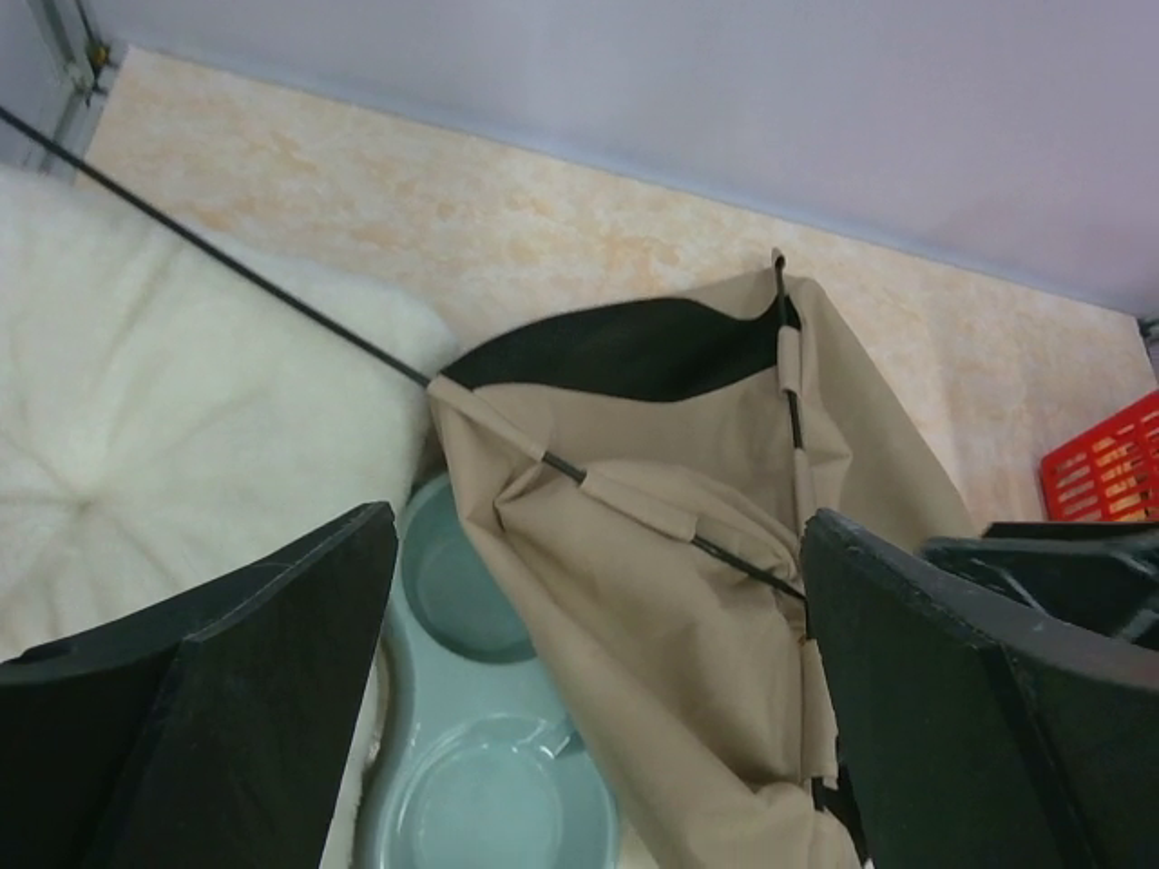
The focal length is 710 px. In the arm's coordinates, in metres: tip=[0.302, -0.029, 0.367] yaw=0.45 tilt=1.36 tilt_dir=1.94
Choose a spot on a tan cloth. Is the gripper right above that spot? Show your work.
Tan cloth: pixel (685, 668)
Going straight down, the gripper lands at: (429, 693)
Error right in the image ~ 0.129 m
Error up in the image ~ 0.011 m
Image right, in the arm's axes = (cos(yaw), sin(yaw)) = (cos(0.45), sin(0.45)) = (0.900, 0.435)
Image up, in the arm's axes = (-sin(yaw), cos(yaw)) = (-0.435, 0.900)
Move = error right * image right + error up * image up = 0.129 * (0.900, 0.435) + 0.011 * (-0.435, 0.900) = (0.111, 0.066) m
Target = tip + move = (0.302, -0.029) + (0.111, 0.066) = (0.413, 0.037) m
Distance to move = sqrt(0.111**2 + 0.066**2) = 0.129 m
Lined up (within 0.02 m)? 0.129 >= 0.02, so no
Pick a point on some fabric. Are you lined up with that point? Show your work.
Fabric: pixel (187, 426)
Going straight down, the gripper lands at: (429, 693)
Error right in the image ~ -0.145 m
Error up in the image ~ 0.121 m
Image right, in the arm's axes = (cos(yaw), sin(yaw)) = (cos(0.45), sin(0.45)) = (0.900, 0.435)
Image up, in the arm's axes = (-sin(yaw), cos(yaw)) = (-0.435, 0.900)
Move = error right * image right + error up * image up = -0.145 * (0.900, 0.435) + 0.121 * (-0.435, 0.900) = (-0.183, 0.046) m
Target = tip + move = (0.302, -0.029) + (-0.183, 0.046) = (0.119, 0.017) m
Distance to move = sqrt((-0.183)**2 + 0.046**2) = 0.189 m
Lined up (within 0.02 m)? 0.189 >= 0.02, so no
